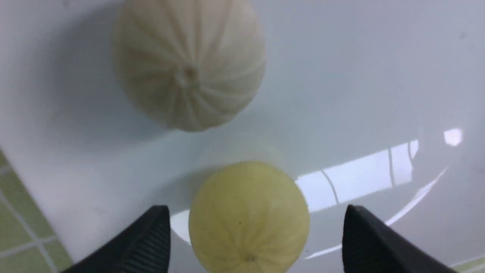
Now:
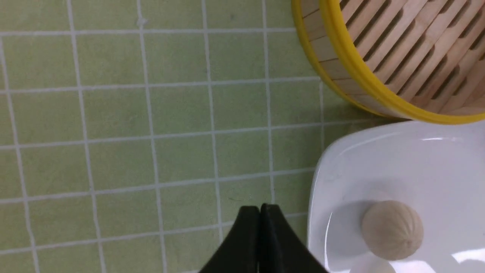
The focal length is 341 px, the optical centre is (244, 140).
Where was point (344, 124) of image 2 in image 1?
out of view
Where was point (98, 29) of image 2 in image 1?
out of view
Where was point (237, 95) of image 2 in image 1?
out of view
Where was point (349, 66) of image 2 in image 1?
out of view
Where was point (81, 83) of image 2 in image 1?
out of view
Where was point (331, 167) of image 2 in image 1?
out of view
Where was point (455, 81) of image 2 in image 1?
out of view
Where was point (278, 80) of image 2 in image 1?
out of view
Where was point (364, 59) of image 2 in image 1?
out of view
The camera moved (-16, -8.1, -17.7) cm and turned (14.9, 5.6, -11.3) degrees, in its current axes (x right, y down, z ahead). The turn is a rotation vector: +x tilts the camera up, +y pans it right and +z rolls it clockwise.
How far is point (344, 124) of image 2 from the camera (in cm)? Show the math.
In image 1: out of view, so can't triangulate
Depth ~ 30.3 cm
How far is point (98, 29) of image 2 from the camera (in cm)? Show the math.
In image 1: out of view, so can't triangulate
Depth ~ 25.3 cm
